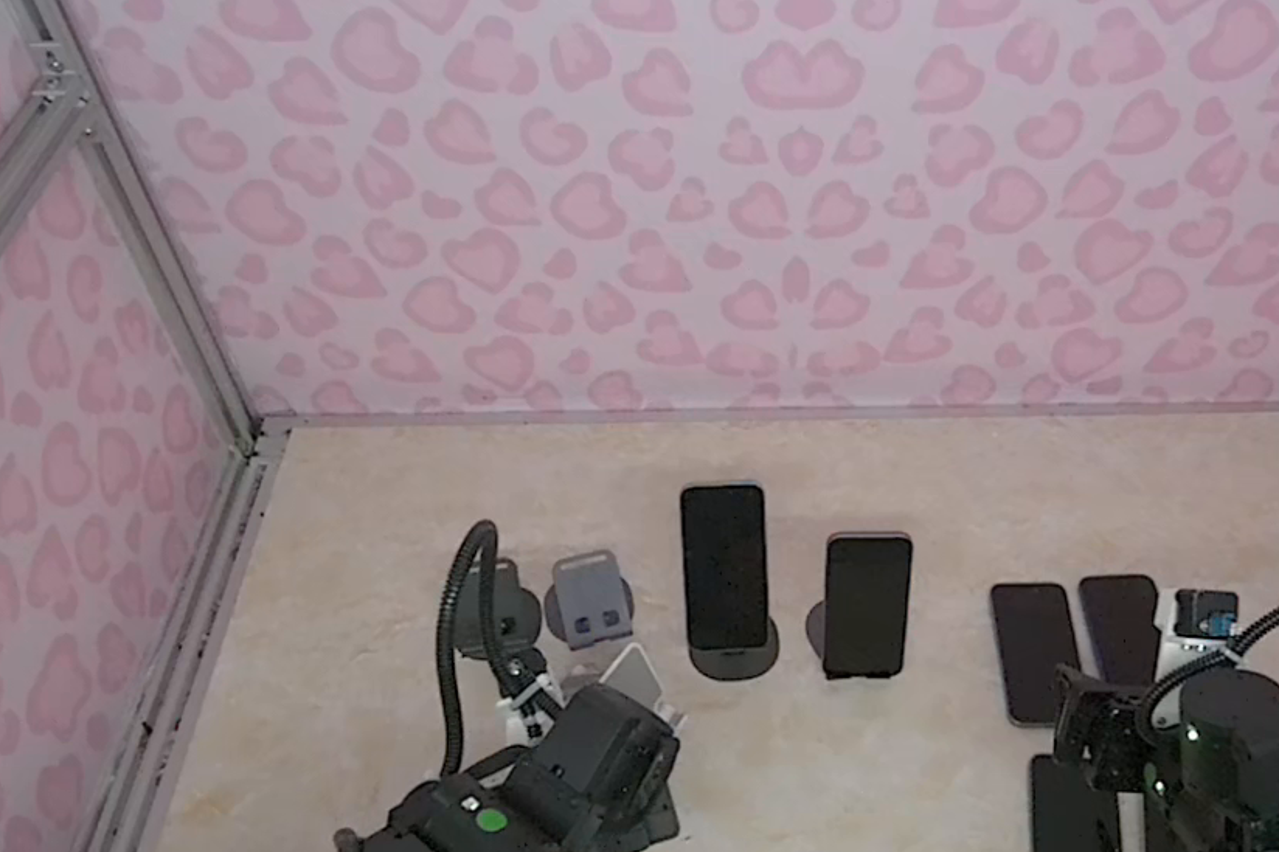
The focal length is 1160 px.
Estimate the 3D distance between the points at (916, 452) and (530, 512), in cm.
39.9
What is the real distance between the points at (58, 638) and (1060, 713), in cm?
79.8
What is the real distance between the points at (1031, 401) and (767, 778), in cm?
53.7
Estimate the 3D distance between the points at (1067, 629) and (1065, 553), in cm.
9.7
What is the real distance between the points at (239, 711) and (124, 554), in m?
0.19
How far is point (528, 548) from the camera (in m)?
1.12
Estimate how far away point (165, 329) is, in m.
1.12
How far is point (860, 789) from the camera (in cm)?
96.7
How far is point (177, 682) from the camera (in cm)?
105.4
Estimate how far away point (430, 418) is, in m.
1.25
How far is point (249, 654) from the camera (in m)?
1.05
